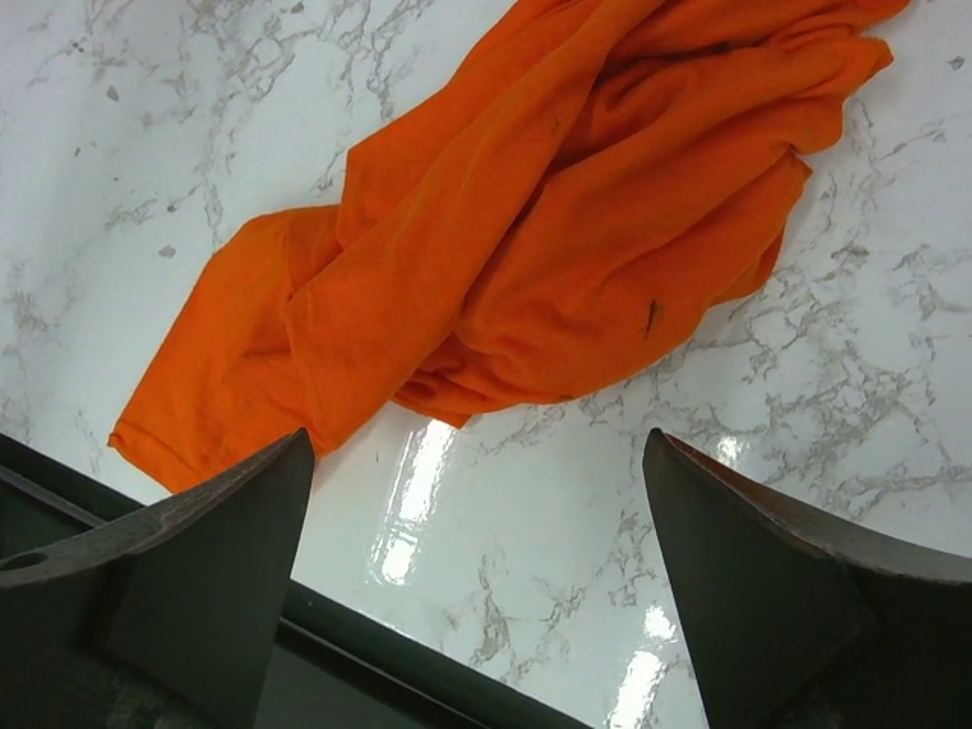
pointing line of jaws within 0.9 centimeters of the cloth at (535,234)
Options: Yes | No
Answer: No
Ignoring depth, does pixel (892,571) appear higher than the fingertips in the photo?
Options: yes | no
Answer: no
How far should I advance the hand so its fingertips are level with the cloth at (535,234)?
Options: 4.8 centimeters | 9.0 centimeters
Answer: 9.0 centimeters
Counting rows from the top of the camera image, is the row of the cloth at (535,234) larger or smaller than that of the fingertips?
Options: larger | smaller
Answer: smaller
